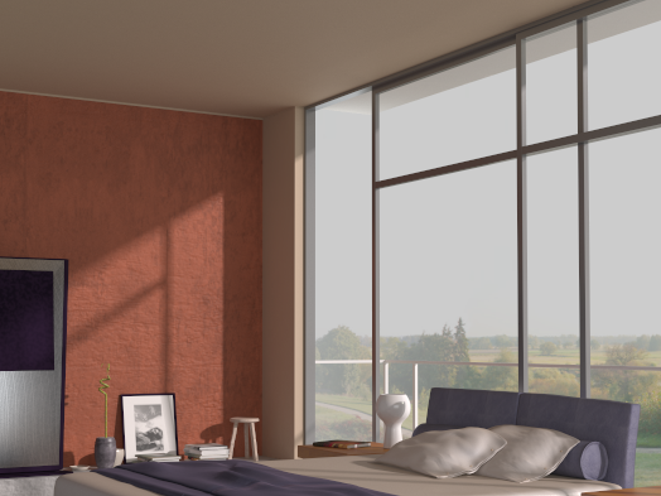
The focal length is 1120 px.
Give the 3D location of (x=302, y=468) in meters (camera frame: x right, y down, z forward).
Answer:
(-0.15, 1.16, 5.85)

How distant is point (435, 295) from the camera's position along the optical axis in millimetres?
25768

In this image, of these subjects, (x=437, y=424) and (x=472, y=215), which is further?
(x=472, y=215)

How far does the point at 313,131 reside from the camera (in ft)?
30.3

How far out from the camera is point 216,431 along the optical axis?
9242mm

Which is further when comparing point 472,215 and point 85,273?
point 472,215

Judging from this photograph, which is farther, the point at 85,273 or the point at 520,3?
the point at 85,273

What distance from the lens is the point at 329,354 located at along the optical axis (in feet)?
85.5

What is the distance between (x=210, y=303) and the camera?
9.30 meters

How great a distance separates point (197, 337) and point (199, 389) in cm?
43

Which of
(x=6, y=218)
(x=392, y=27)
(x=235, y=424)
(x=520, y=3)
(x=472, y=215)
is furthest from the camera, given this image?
(x=472, y=215)

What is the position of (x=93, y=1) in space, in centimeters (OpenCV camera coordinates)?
(-134, -139, 640)

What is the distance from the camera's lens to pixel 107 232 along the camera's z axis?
351 inches

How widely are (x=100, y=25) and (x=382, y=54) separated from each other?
1.88 m

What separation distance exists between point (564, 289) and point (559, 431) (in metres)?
20.0

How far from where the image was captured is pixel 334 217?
26.3m

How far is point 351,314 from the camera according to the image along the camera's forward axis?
26.0m

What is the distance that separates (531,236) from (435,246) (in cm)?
219

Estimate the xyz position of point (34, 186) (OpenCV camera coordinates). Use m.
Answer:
(-2.28, -0.47, 8.64)

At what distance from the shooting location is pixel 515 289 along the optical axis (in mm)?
25495

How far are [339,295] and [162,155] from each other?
56.2ft

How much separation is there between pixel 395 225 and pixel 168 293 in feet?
56.4

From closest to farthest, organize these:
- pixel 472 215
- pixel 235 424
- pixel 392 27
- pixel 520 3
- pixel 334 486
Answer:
pixel 334 486
pixel 520 3
pixel 392 27
pixel 235 424
pixel 472 215
